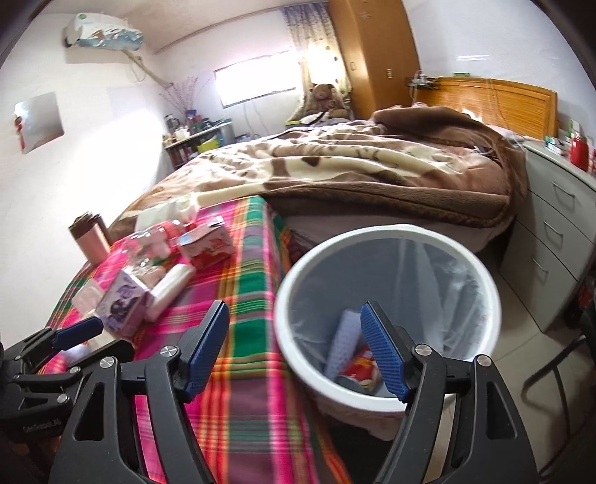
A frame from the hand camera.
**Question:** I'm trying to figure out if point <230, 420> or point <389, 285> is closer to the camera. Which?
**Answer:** Point <230, 420>.

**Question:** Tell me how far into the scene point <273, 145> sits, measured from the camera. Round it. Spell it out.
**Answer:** One hundred seven centimetres.

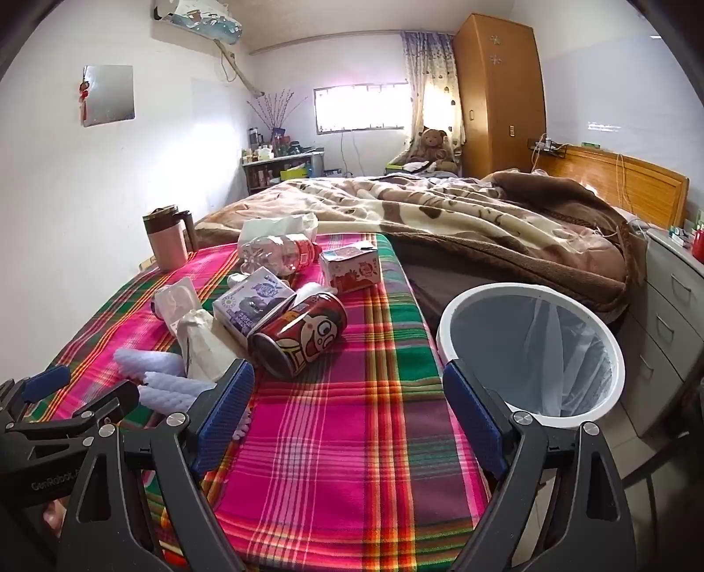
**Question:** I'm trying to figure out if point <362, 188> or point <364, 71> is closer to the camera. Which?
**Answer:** Point <362, 188>.

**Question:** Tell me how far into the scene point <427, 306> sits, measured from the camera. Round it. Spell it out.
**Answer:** Fifty-nine centimetres.

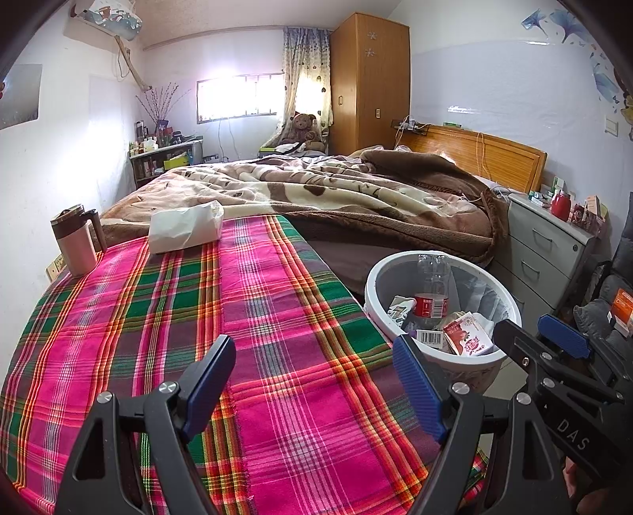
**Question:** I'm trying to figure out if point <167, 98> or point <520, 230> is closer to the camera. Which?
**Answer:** Point <520, 230>.

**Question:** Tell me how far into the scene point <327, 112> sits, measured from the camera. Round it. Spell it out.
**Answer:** Two hundred twenty-three centimetres.

